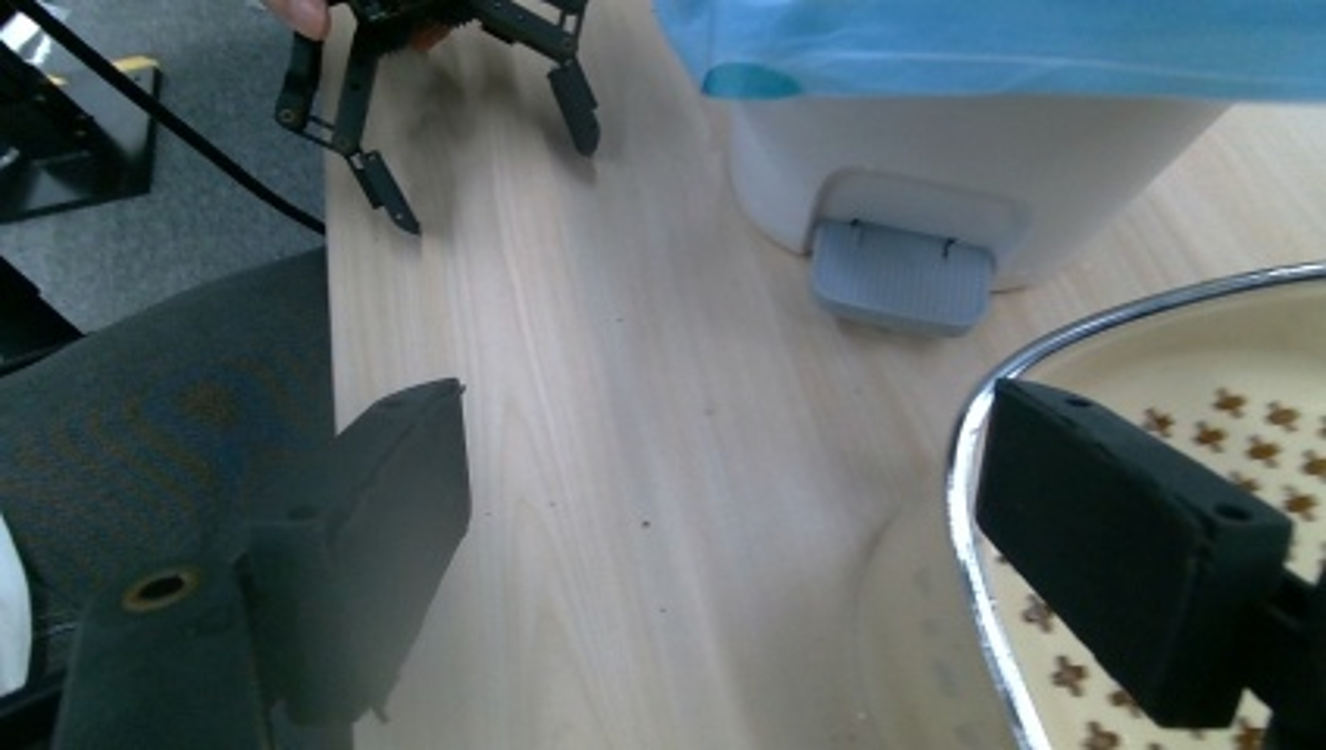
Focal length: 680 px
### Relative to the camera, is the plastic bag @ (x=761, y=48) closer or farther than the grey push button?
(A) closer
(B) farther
A

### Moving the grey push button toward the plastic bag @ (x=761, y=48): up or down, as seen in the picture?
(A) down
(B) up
B

